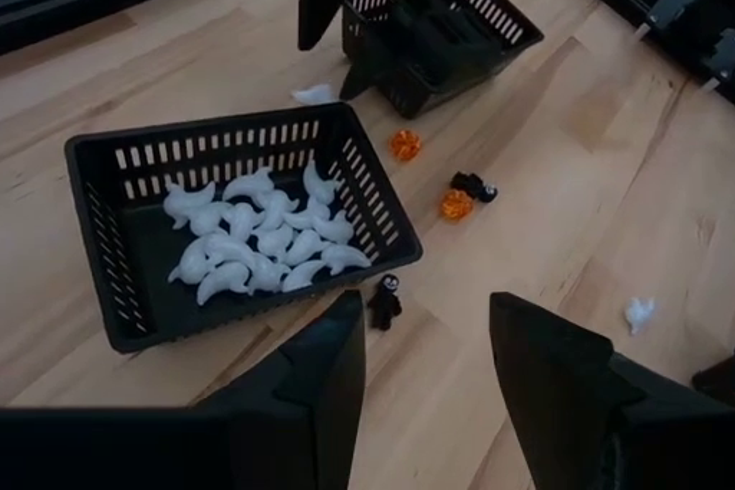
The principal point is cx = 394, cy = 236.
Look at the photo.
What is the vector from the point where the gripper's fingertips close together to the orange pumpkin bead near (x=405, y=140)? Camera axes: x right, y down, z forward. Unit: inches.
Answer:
(0.0, -3.6, 9.8)
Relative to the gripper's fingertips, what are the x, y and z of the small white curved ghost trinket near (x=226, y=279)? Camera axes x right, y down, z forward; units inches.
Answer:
(-4.1, 0.2, 5.9)
